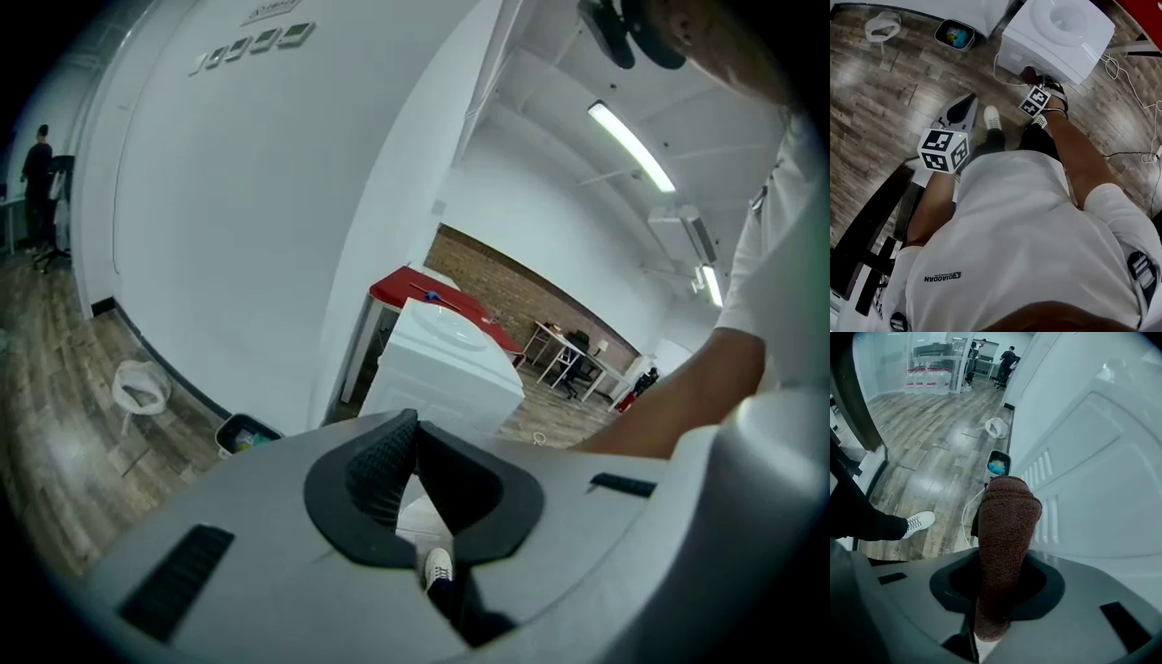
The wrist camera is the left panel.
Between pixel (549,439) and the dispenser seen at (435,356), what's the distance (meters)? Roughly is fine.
2.17 m
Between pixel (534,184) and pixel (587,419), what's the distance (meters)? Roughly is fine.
3.51 m
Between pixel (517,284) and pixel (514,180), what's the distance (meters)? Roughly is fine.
1.52 m
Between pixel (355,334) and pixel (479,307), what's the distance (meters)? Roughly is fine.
0.97 m
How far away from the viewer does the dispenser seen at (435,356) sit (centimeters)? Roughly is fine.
31 cm
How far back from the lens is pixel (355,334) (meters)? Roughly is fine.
0.93 m
